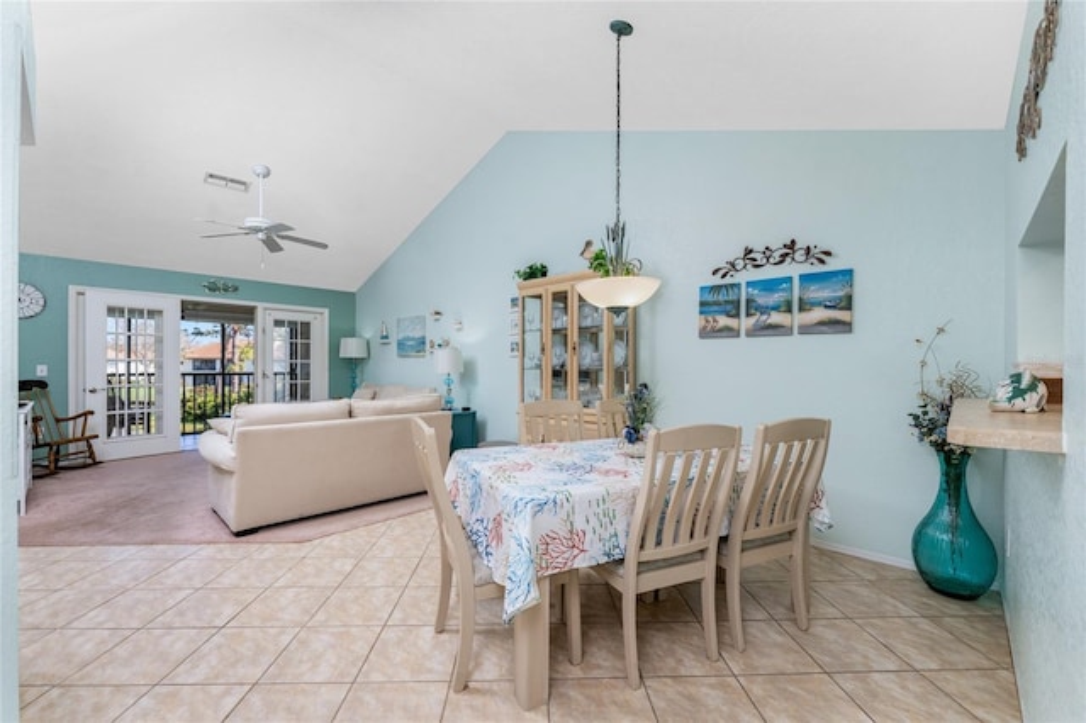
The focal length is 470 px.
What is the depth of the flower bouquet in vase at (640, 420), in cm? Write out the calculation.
Edge pixels: (643, 382), (634, 457)
Physical size ≈ 37.2 cm
Apparent size = √((643 - 634)² + (457 - 382)²) = 76 px
Distance from the camera = focal length · physical size / apparent size = 470 · 37.2 / 76 = 230.1 cm
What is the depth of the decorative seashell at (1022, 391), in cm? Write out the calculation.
Edge pixels: (991, 393), (1048, 393)
Physical size ≈ 17.5 cm
Apparent size = 1048 - 991 = 57 px
Distance from the camera = focal length · physical size / apparent size = 470 · 17.5 / 57 = 144.3 cm
